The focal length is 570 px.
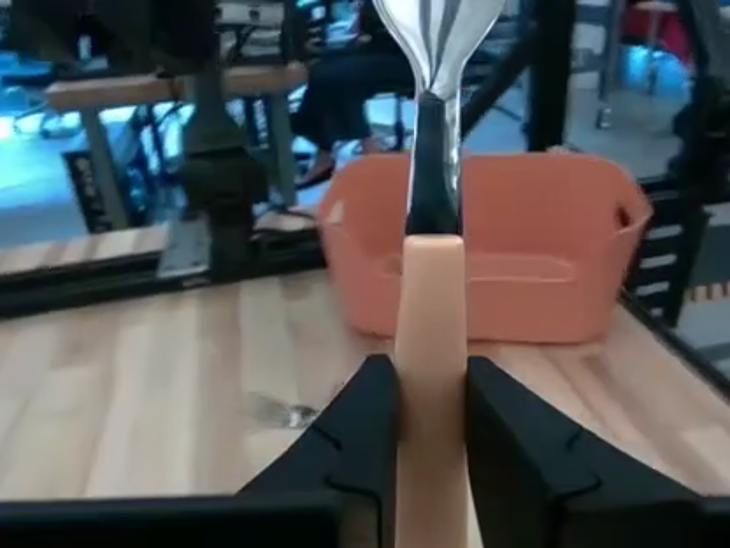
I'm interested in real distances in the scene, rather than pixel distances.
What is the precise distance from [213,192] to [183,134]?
0.06 metres

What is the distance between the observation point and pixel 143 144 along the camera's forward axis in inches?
102.55

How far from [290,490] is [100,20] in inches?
12.22

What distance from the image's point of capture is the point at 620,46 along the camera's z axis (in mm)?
3935

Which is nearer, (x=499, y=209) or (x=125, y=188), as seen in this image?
(x=499, y=209)

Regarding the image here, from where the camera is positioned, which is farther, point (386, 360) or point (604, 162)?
point (604, 162)

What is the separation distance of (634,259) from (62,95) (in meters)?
1.64

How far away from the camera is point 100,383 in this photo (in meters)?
0.49

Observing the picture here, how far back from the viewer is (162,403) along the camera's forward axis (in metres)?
0.46

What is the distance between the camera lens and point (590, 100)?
4084 mm

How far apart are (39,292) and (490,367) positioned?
63.2cm

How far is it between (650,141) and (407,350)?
3725 millimetres

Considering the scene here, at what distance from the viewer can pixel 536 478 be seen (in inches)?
2.56

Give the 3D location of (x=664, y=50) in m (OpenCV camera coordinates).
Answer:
(2.066, -1.545, 3.874)

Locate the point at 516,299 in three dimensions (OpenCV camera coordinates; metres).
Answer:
(0.126, 0.021, 0.467)

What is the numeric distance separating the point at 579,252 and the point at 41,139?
14.340ft

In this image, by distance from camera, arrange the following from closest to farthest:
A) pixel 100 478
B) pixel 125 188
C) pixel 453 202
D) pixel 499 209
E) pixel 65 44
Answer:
pixel 453 202
pixel 65 44
pixel 100 478
pixel 499 209
pixel 125 188

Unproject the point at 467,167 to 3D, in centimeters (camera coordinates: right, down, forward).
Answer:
(10.5, -10.8, 58.0)

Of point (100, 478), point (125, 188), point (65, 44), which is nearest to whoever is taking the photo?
point (65, 44)

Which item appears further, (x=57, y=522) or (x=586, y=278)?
(x=586, y=278)

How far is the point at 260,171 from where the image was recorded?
1.945 feet

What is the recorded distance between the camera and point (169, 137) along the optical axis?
9.647 feet

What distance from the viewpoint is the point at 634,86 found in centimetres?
420.6
